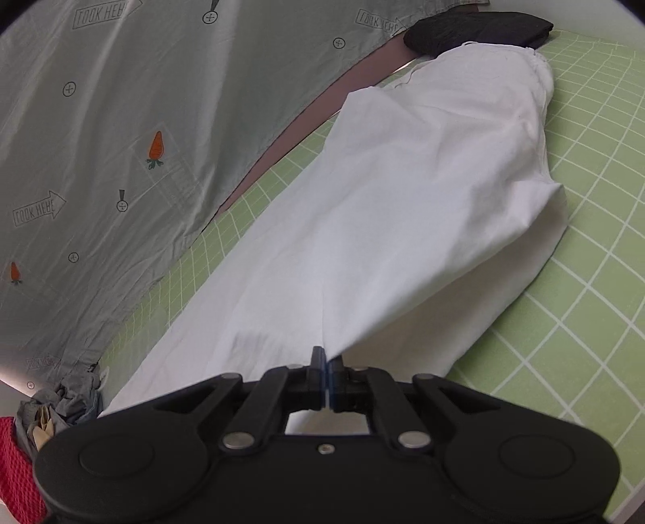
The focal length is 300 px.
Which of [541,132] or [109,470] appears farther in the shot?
[541,132]

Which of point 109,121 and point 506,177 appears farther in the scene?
point 109,121

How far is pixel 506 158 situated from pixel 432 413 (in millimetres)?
190

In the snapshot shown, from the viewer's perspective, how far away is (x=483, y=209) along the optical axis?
15.6cm

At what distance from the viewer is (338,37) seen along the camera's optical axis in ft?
1.58

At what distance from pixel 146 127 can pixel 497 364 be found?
0.62m

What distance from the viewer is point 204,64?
15.82 inches

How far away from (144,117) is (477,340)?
1.969 feet

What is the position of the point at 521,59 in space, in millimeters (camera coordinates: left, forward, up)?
(-244, 241, 281)

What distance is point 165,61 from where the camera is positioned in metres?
0.36

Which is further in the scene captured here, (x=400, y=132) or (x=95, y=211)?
(x=95, y=211)

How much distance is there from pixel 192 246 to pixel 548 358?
619mm

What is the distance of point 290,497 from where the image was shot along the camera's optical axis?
41mm

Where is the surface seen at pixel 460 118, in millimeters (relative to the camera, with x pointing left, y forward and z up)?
(-140, 262, 172)

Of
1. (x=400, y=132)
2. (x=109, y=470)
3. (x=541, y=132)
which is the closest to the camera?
(x=109, y=470)

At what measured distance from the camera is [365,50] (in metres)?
0.51

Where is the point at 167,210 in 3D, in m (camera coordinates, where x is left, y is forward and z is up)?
(0.331, 0.544, 0.144)

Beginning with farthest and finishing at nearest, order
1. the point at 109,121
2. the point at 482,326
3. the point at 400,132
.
the point at 109,121 > the point at 400,132 > the point at 482,326

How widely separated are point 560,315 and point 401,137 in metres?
0.23

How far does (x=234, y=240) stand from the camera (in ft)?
1.59

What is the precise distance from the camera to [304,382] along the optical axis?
100mm

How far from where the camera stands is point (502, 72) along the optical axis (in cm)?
25.2

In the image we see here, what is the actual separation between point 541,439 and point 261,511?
0.06 metres
